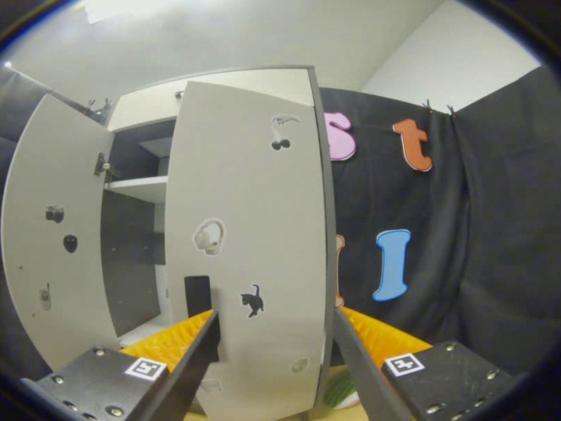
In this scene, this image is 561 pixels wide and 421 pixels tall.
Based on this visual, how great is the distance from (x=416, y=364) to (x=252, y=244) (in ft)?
0.908

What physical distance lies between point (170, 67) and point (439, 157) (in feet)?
7.809

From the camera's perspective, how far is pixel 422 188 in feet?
2.581

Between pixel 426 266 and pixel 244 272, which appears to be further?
pixel 426 266

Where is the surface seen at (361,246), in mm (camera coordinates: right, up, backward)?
(289, -141, -742)

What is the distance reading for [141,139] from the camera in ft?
1.572

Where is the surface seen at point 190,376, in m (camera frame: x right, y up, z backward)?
(-0.044, -0.092, -0.072)

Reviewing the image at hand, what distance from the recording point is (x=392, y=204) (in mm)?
768

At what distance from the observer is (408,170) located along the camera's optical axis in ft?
2.596

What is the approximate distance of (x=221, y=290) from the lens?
284mm

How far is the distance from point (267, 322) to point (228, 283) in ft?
0.338

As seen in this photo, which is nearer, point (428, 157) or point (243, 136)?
point (243, 136)

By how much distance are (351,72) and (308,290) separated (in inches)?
97.80

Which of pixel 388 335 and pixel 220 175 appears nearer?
pixel 388 335

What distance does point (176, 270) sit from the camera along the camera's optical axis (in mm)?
254

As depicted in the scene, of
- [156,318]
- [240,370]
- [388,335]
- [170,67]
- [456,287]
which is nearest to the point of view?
[388,335]

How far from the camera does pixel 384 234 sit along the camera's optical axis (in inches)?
29.65

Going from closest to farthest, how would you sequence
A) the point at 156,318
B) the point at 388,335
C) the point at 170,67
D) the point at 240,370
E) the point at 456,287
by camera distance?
the point at 388,335 < the point at 240,370 < the point at 156,318 < the point at 456,287 < the point at 170,67

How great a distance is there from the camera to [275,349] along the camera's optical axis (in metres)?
0.308

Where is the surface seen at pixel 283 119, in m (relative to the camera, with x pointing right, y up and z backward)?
(0.006, 0.184, -0.365)

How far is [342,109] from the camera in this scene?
812mm

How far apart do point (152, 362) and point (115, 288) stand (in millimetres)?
494

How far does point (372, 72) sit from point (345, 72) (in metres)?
0.312
